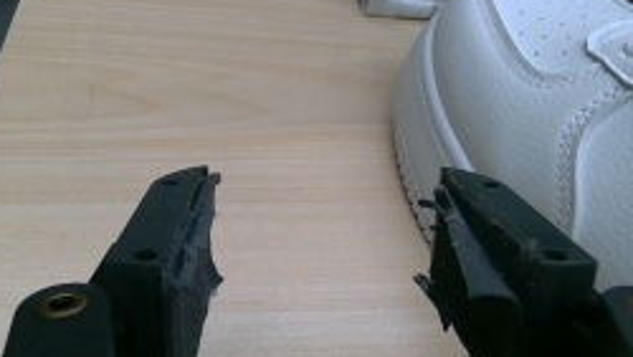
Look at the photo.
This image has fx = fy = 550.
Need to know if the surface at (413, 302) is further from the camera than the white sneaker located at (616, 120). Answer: Yes
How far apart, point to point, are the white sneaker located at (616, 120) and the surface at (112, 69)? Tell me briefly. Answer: approx 17 cm
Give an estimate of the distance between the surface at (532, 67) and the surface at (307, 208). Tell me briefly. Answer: About 8 cm, straight-line.
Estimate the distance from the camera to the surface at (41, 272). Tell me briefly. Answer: 14 cm.
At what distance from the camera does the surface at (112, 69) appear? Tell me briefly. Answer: It's 21 cm away.
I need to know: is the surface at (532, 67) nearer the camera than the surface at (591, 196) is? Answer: No
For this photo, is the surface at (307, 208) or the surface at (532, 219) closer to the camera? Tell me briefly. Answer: The surface at (532, 219), by the look of it.
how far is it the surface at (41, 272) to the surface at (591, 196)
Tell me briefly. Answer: Approximately 14 cm.
